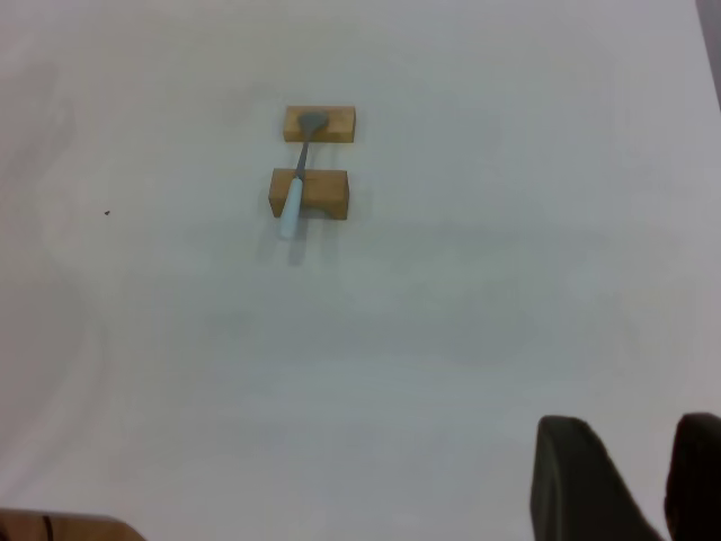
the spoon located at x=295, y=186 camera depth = 0.533 metres.
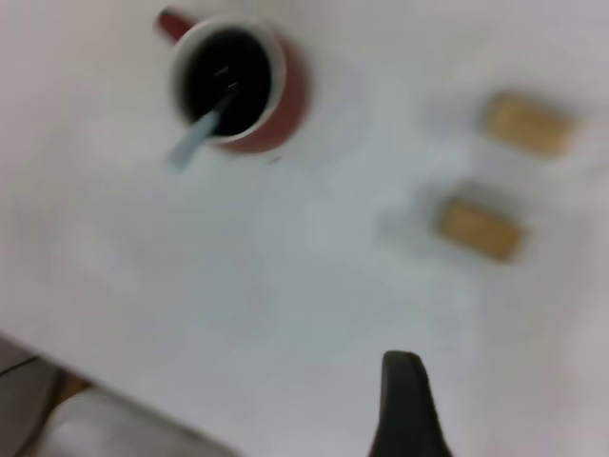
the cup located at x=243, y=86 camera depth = 0.430 metres.
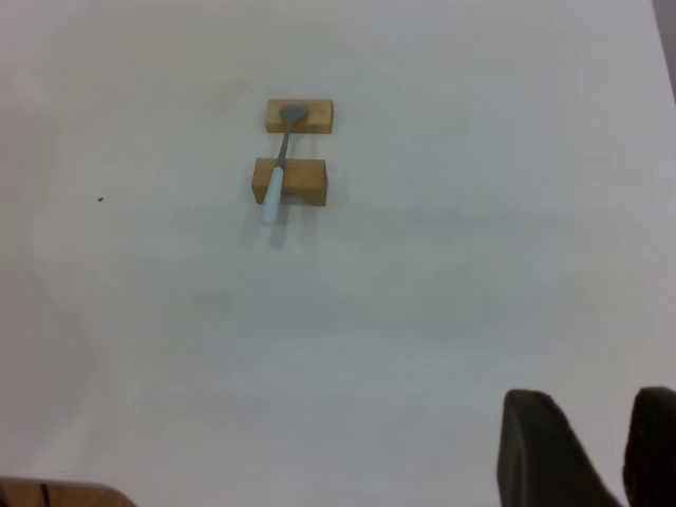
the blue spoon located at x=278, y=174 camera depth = 0.533 metres.
